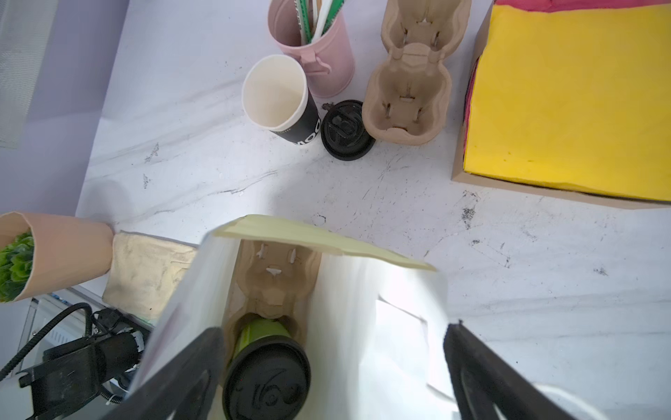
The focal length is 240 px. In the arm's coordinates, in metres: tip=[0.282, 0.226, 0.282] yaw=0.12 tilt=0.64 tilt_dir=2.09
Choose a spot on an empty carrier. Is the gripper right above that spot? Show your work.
Empty carrier: at (410, 98)
Spot straight below the gripper: (378, 260)
Error right in the picture ≈ 0.053 m
Error up in the picture ≈ 0.218 m
Picture right, in the arm's axes = (cos(yaw), sin(yaw)) = (cos(0.12), sin(0.12)) = (0.993, 0.120)
Picture up, in the arm's axes = (-sin(yaw), cos(yaw)) = (-0.120, 0.993)
Move = error right · picture right + error up · picture up = 0.053 · (0.993, 0.120) + 0.218 · (-0.120, 0.993) = (0.026, 0.223) m
New position = tip + move = (0.282, 0.226) + (0.026, 0.223) = (0.308, 0.449) m
Distance to move = √(0.026² + 0.223²) = 0.225 m
Lined up (within 0.02 m)? 0.225 ≥ 0.02, so no
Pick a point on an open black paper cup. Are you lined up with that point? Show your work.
Open black paper cup: at (279, 98)
Spot straight below the gripper: (378, 260)
Error right in the picture ≈ -0.128 m
Error up in the picture ≈ 0.217 m
Picture right, in the arm's axes = (cos(yaw), sin(yaw)) = (cos(0.12), sin(0.12)) = (0.993, 0.120)
Picture up, in the arm's axes = (-sin(yaw), cos(yaw)) = (-0.120, 0.993)
Move = error right · picture right + error up · picture up = -0.128 · (0.993, 0.120) + 0.217 · (-0.120, 0.993) = (-0.153, 0.200) m
New position = tip + move = (0.282, 0.226) + (-0.153, 0.200) = (0.129, 0.426) m
Distance to move = √((-0.153)² + 0.200²) = 0.252 m
Lined up (within 0.02 m)? 0.252 ≥ 0.02, so no
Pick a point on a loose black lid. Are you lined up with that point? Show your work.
Loose black lid: at (346, 131)
Spot straight below the gripper: (378, 260)
Error right in the picture ≈ -0.042 m
Error up in the picture ≈ 0.182 m
Picture right, in the arm's axes = (cos(yaw), sin(yaw)) = (cos(0.12), sin(0.12)) = (0.993, 0.120)
Picture up, in the arm's axes = (-sin(yaw), cos(yaw)) = (-0.120, 0.993)
Move = error right · picture right + error up · picture up = -0.042 · (0.993, 0.120) + 0.182 · (-0.120, 0.993) = (-0.064, 0.176) m
New position = tip + move = (0.282, 0.226) + (-0.064, 0.176) = (0.218, 0.402) m
Distance to move = √((-0.064)² + 0.176²) = 0.187 m
Lined up (within 0.02 m)? 0.187 ≥ 0.02, so no
